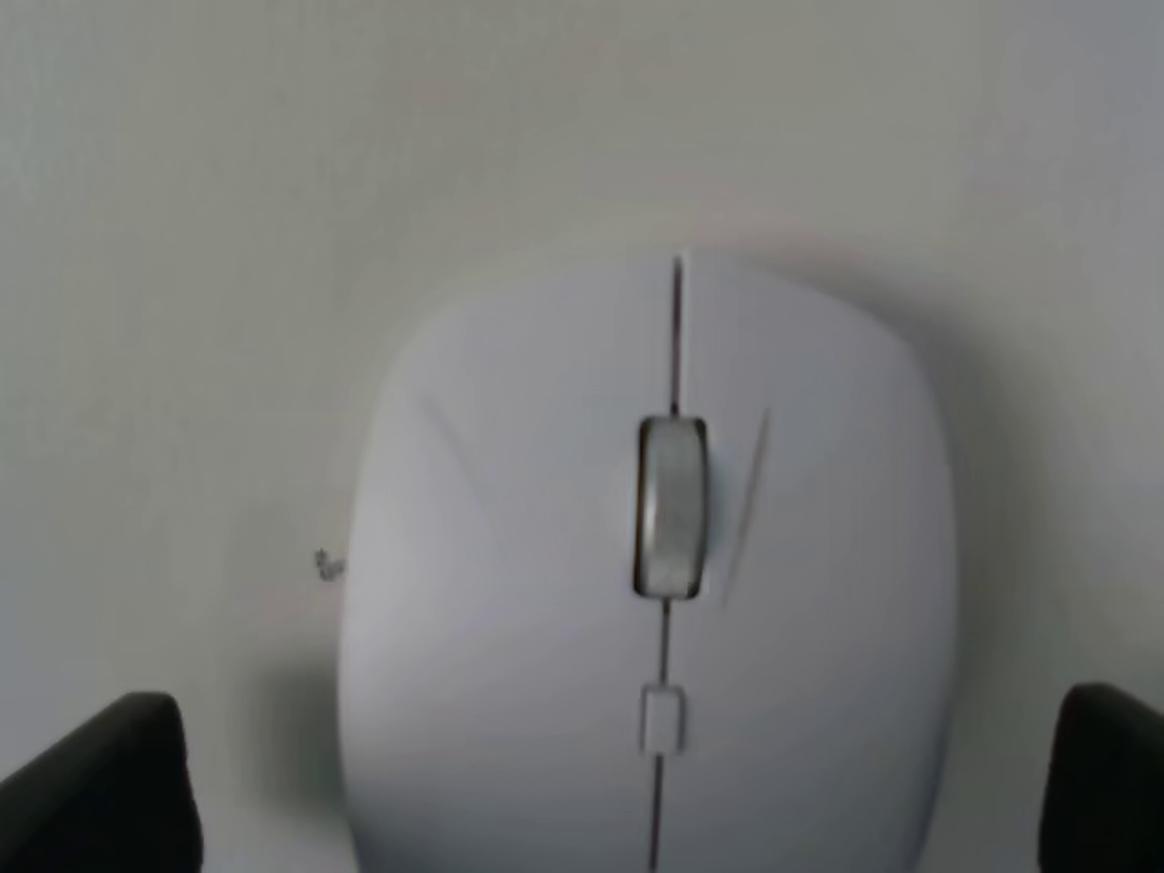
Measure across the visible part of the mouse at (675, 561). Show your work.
Physical size ≈ 6.3 cm
Endpoints: (348, 561), (953, 561)
Apparent size = 953 - 348 = 605 px
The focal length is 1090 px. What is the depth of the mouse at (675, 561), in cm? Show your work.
Distance from the camera = focal length × physical size / apparent size = 1090 × 6.3 / 605 = 11.4 cm
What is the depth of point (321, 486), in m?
0.131
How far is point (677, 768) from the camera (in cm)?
11.1
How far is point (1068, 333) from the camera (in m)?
0.131
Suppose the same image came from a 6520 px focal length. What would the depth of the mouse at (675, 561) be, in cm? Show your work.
Distance from the camera = focal length × physical size / apparent size = 6520 × 6.3 / 605 = 67.9 cm
